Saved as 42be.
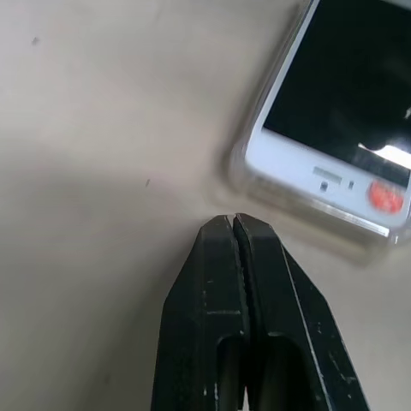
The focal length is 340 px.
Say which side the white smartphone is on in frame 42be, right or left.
right
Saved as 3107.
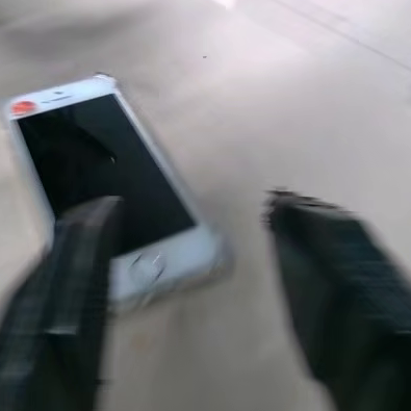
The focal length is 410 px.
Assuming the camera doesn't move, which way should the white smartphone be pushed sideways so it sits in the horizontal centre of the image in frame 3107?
right
